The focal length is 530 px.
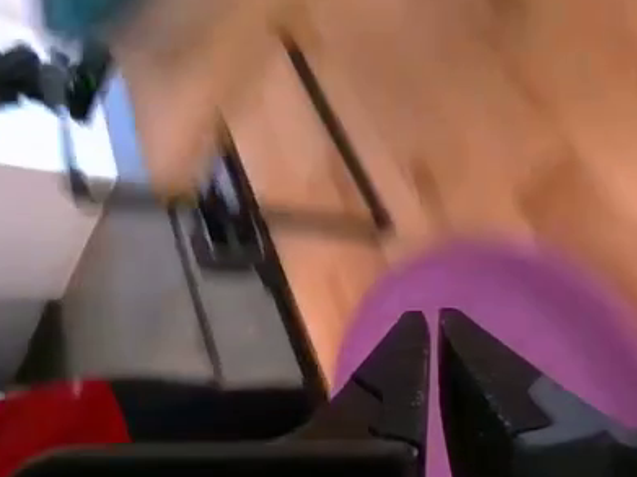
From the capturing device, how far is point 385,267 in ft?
1.089

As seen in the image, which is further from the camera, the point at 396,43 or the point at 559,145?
the point at 396,43

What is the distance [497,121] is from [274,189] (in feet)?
0.693

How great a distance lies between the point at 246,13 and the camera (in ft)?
0.658

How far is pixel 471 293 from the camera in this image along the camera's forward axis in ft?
0.913

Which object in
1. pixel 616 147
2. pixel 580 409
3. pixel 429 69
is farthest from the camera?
pixel 429 69

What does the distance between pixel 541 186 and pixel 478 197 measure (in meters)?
0.038

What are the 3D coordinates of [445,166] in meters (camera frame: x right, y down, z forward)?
(0.074, -0.042, 0.301)

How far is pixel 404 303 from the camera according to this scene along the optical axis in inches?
12.41

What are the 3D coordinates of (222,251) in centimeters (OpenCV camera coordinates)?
(-7.3, 1.0, 42.2)

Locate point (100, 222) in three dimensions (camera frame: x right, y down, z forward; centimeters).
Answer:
(-132.8, -10.0, 342.8)

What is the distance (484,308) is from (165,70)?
0.190 m

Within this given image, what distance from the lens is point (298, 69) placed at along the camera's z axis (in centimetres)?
43.0

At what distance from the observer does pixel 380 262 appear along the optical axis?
0.336m

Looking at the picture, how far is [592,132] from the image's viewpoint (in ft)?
0.769

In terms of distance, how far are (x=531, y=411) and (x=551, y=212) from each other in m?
0.207

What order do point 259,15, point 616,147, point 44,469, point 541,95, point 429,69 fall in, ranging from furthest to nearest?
point 429,69
point 541,95
point 616,147
point 259,15
point 44,469

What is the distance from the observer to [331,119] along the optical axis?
1.284 ft

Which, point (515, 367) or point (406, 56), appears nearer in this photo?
point (515, 367)

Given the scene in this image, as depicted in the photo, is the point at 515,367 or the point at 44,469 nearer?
the point at 44,469

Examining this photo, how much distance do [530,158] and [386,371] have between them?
0.216 m

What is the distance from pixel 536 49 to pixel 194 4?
6.67 inches

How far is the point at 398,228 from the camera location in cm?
32.6
